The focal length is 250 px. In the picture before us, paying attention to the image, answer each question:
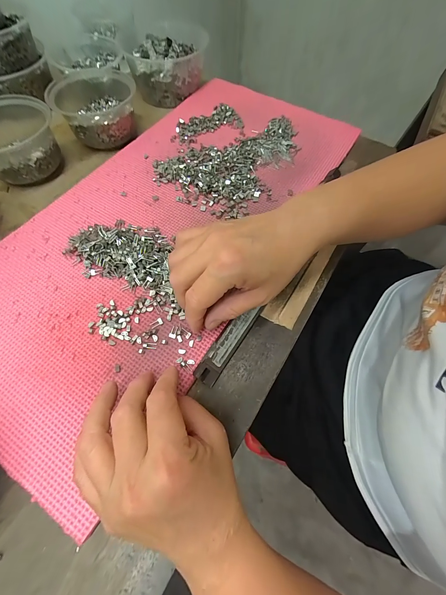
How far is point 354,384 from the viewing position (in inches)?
12.09

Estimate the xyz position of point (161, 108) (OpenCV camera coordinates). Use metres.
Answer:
(-0.106, -0.325, 0.431)

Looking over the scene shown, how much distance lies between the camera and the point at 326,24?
1.989ft

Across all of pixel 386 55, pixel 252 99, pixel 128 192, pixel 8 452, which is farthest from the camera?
pixel 386 55

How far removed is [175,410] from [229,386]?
0.266 ft

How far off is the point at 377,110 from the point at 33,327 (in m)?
1.292

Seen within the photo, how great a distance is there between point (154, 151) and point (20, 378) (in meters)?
0.320

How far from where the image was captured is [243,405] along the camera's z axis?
0.227 m

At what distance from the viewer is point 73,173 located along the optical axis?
353 millimetres

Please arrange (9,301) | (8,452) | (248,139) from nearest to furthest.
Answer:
(8,452) → (9,301) → (248,139)

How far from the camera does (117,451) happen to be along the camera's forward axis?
148 millimetres

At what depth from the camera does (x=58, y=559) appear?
7.01 inches

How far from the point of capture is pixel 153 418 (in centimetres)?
15.4

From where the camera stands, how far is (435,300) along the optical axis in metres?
0.227

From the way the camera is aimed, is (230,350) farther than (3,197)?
No

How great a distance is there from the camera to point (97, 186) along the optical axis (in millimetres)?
325

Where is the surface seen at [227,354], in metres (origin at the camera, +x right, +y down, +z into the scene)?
(0.005, 0.053, 0.232)

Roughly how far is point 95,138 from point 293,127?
288 mm

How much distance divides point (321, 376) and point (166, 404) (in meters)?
0.262

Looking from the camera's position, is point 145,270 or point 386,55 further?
point 386,55

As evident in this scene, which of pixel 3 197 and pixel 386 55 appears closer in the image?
pixel 3 197

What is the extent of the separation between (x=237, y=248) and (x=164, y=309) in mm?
108

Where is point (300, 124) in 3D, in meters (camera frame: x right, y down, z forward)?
(0.120, -0.265, 0.385)
